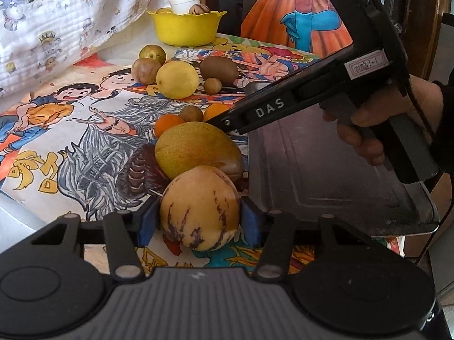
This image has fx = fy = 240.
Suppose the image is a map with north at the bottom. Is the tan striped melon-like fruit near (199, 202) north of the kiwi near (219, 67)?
Yes
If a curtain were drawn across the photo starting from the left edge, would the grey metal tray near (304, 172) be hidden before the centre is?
No
